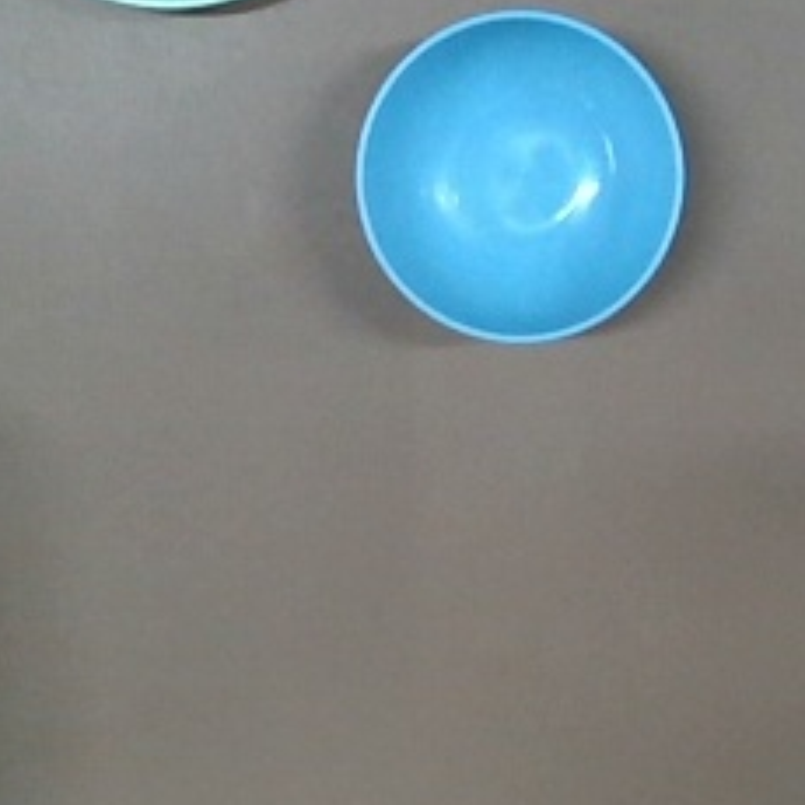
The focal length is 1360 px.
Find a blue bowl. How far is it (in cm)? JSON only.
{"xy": [523, 145], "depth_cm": 59.1}
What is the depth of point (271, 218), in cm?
61.5
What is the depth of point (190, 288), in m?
0.620
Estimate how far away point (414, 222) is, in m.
0.586
